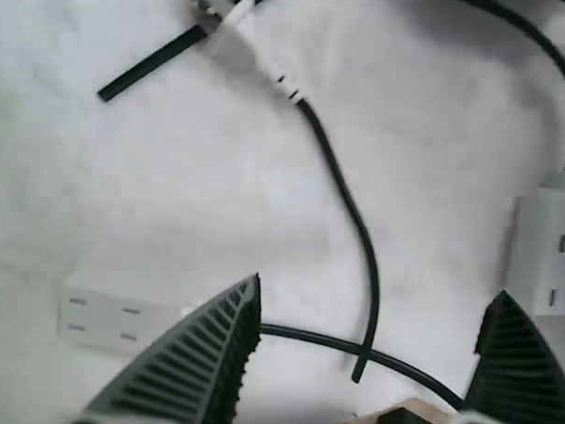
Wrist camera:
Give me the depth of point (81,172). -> Approximately 179 mm.
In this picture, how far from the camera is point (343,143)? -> It's about 170 mm away.
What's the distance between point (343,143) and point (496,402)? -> Estimated: 111 mm.
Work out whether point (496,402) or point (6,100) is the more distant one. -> Point (6,100) is further away.
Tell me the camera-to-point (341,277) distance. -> Point (341,277) sits about 183 mm away.
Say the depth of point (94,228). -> Somewhere near 184 mm.
